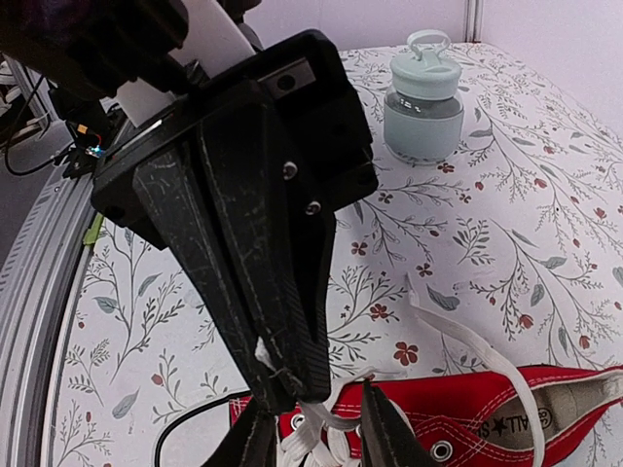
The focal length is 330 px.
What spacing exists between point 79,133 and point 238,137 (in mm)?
493

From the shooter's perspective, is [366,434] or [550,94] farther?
[550,94]

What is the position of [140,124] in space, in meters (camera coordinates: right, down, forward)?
(-0.063, -0.039, 0.107)

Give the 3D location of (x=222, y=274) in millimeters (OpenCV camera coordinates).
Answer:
(-22, 11, 78)

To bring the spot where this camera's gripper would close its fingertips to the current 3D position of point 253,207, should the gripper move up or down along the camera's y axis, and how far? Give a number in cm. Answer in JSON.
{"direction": "up", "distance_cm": 5.8}

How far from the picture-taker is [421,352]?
199 mm

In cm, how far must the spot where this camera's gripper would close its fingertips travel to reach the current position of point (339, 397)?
6.4

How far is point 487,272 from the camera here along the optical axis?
230 millimetres

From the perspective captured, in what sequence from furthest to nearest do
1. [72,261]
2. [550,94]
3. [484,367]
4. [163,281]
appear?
1. [550,94]
2. [72,261]
3. [163,281]
4. [484,367]

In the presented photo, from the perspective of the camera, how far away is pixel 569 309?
19.5 cm

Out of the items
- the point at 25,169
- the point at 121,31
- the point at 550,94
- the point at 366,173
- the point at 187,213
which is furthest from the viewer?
the point at 25,169

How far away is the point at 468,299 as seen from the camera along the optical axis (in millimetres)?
219

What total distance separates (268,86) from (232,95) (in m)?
0.02

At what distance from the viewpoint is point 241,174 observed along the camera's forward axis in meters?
0.08

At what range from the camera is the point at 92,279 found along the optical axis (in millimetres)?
273

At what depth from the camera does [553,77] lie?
43.7 centimetres

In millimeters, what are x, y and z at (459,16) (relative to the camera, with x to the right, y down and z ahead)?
(335, -490, 595)

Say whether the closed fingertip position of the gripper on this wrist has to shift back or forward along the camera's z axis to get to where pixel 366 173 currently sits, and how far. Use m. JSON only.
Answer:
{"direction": "forward", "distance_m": 0.035}

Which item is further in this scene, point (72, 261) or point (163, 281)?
point (72, 261)

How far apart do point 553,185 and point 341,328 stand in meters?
0.27

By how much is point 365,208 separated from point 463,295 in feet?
0.38

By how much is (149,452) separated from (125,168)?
190 millimetres

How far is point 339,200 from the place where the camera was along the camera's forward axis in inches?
5.24

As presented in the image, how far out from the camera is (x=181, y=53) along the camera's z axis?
9.2 cm

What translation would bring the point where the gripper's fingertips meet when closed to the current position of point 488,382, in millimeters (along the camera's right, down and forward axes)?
(83, 21, 40)

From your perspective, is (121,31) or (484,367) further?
(484,367)

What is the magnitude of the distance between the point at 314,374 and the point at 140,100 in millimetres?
103
